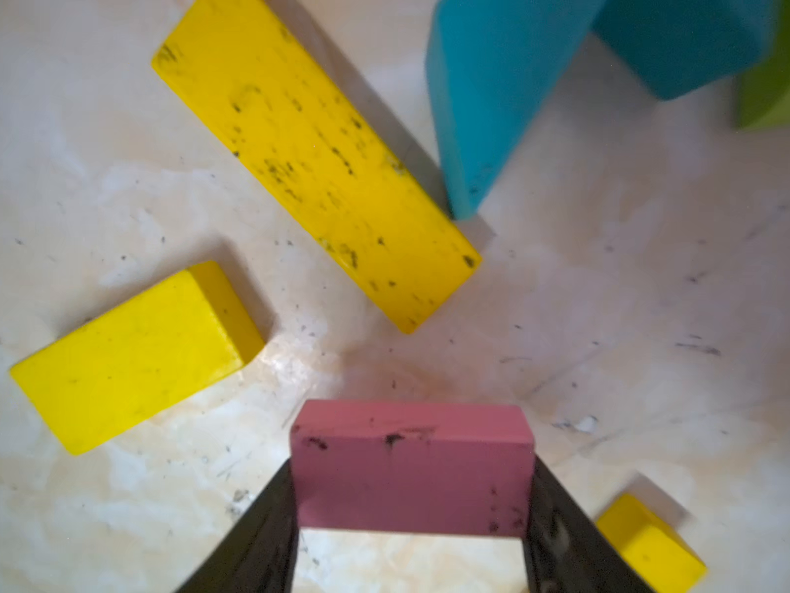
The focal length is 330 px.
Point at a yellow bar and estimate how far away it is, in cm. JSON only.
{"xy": [231, 60], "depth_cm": 8.1}
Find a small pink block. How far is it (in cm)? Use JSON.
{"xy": [419, 468], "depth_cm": 8.2}
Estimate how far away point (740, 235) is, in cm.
10.8
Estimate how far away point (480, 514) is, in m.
0.084
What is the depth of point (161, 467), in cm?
11.5
